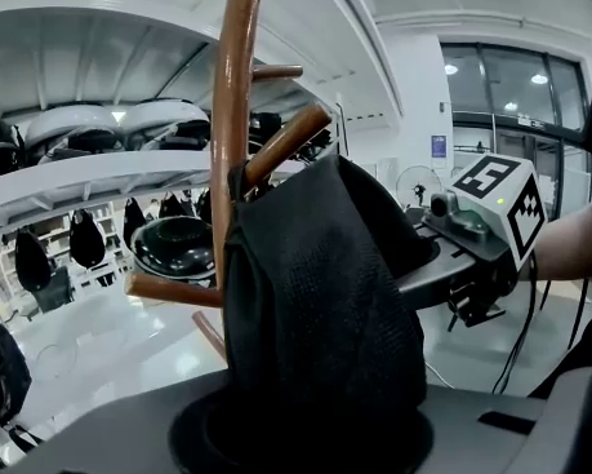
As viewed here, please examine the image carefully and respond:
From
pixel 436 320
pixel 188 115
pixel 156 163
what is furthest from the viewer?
pixel 436 320

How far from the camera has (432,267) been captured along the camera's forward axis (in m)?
0.143

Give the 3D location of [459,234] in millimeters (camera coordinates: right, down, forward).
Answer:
(152, -6, 151)

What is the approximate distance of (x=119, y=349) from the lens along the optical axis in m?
0.321

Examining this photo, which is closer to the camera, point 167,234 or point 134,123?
point 134,123

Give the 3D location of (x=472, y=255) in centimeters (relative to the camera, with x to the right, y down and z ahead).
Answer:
(14.9, 1.1, 13.1)

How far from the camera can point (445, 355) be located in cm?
101.7

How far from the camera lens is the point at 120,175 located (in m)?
0.317

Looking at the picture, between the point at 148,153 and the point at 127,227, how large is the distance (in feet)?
2.108

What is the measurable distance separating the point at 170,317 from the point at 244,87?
574 mm

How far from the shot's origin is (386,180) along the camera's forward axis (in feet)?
13.651

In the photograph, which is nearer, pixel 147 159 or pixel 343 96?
pixel 147 159

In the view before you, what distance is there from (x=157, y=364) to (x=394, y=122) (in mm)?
4912

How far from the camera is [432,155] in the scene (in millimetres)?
3589

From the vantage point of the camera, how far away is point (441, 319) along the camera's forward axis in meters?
1.382

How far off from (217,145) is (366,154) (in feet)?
15.653

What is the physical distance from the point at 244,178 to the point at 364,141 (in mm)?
4857

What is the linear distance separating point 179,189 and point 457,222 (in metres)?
1.134

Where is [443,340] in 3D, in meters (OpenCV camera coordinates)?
(1.139, 0.759, 1.157)

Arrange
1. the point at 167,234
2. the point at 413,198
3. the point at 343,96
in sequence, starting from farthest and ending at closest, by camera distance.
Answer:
the point at 413,198, the point at 343,96, the point at 167,234

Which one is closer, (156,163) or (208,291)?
(208,291)

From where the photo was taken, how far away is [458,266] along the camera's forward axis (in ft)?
0.426

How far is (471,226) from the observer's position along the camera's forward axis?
141 mm
